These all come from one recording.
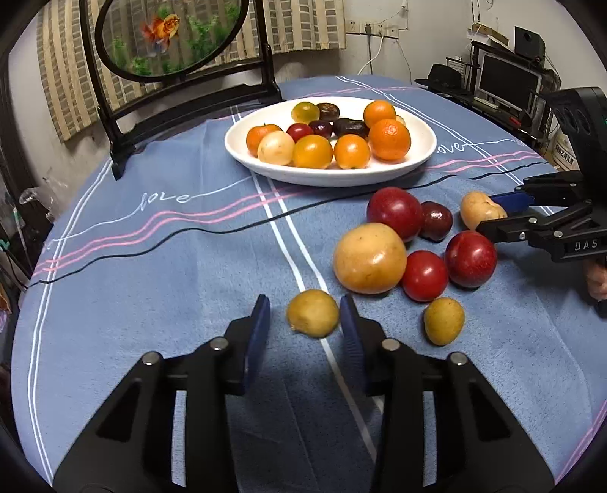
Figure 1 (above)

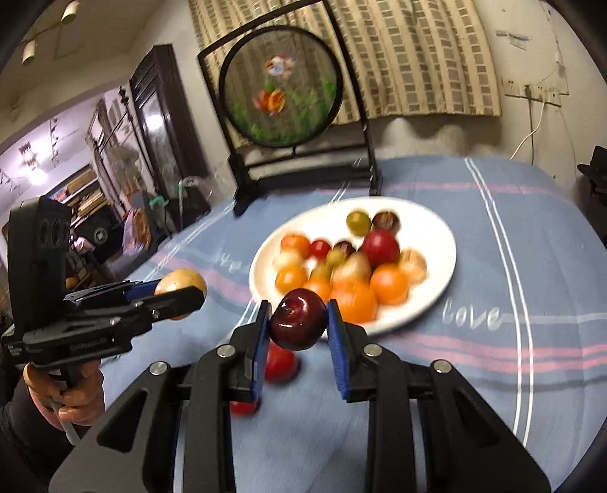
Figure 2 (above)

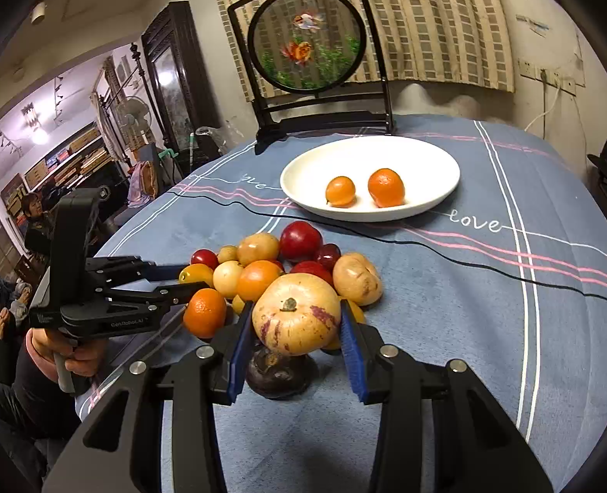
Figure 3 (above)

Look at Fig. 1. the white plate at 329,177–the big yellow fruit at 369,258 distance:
8.1 cm
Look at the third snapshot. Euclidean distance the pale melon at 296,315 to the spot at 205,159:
174.5 cm
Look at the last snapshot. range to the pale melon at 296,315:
9.7 cm
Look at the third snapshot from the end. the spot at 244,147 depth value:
25.4 cm
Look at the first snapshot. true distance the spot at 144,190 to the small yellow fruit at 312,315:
27.0 cm
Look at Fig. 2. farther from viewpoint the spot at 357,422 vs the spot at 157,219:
the spot at 157,219
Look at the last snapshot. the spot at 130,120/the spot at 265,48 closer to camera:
the spot at 265,48
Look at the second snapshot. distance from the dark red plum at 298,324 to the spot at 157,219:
218.7 cm
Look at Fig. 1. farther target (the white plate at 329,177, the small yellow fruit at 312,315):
the white plate
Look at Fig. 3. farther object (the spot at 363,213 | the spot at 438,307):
the spot at 363,213
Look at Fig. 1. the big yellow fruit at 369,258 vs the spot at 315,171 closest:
the big yellow fruit at 369,258
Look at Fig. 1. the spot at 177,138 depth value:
36.6 cm
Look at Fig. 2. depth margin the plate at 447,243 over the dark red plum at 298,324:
12.7 cm
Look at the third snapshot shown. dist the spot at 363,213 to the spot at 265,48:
53.7 cm
